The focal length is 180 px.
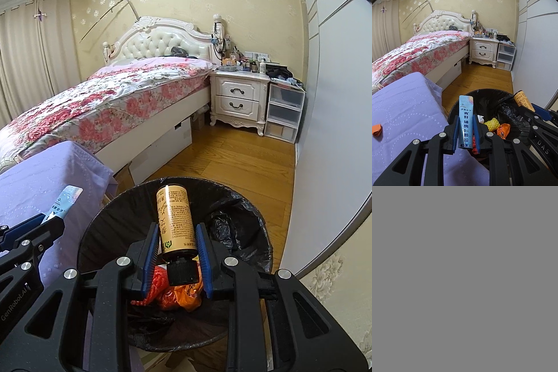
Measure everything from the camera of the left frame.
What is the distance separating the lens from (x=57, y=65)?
175.1 cm

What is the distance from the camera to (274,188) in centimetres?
102.0

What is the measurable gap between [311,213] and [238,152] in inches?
35.23

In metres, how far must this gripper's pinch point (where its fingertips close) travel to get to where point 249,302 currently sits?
0.083

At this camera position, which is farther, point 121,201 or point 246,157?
point 246,157

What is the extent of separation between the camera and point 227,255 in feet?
0.278

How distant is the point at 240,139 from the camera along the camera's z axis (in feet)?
4.808

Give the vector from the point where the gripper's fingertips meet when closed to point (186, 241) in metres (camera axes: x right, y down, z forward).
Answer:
(0.005, -0.002, -0.026)

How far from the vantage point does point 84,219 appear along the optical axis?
24.4cm

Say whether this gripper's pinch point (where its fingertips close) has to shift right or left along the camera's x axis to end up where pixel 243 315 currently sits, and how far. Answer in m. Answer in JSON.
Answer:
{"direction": "right", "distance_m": 0.025}

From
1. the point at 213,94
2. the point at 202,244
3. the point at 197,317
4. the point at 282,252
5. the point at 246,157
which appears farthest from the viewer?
the point at 213,94

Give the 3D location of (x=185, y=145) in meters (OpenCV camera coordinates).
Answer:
(-0.005, -0.328, 1.395)

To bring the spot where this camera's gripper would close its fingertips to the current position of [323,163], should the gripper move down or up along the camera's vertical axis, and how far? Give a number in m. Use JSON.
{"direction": "up", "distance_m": 0.116}

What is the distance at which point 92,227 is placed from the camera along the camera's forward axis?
24.5 centimetres

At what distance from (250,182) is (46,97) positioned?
302.6 cm

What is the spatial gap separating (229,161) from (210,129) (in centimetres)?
52.9

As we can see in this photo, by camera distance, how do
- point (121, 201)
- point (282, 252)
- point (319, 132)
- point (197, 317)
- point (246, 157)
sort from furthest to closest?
point (246, 157) → point (282, 252) → point (319, 132) → point (121, 201) → point (197, 317)

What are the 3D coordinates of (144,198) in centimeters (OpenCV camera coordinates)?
(-7.4, 2.3, 30.8)

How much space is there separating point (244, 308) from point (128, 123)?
0.905 meters

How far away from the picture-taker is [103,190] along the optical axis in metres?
0.359

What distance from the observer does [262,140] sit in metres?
1.443

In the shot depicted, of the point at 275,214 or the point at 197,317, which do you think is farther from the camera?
the point at 275,214

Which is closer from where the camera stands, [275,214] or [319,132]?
[319,132]

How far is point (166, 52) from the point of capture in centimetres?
162.3

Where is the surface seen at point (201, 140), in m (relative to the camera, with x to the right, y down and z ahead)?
(0.136, -0.390, 1.484)

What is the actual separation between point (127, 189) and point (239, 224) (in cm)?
87.8

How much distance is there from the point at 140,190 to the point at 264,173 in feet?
3.415
